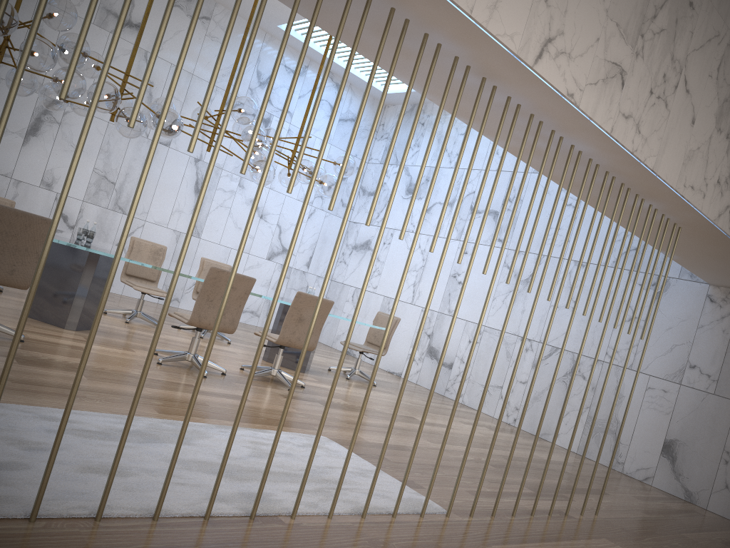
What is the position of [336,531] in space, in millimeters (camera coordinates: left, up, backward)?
(137, -1257, -3083)

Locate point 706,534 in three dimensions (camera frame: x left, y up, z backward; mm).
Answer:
(-3098, -2355, -5729)

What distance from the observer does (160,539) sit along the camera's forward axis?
246 cm

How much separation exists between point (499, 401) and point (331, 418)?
428 centimetres

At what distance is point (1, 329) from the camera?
192 inches

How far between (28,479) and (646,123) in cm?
392

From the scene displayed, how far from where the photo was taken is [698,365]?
7.44 metres

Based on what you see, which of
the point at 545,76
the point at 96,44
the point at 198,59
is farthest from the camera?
the point at 198,59

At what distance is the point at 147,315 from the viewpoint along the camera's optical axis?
7.98 meters

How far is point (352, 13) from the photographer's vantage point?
10.6 feet

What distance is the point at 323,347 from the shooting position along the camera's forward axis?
38.9ft

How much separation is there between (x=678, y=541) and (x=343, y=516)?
130 inches

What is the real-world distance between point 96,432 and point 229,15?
8823 mm

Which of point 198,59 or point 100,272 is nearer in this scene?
point 100,272

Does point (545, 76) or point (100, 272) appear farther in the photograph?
point (100, 272)

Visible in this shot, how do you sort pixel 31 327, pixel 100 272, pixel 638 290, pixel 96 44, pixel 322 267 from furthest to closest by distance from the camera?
pixel 322 267 > pixel 96 44 > pixel 638 290 > pixel 100 272 > pixel 31 327

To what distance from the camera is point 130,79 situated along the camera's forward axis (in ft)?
31.7

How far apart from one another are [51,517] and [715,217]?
489 cm

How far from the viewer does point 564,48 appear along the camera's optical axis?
337 centimetres

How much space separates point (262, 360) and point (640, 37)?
5577 millimetres

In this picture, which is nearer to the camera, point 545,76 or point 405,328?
point 545,76

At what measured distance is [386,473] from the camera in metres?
4.42

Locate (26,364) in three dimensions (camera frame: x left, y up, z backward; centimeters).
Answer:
(233, -62, -435)
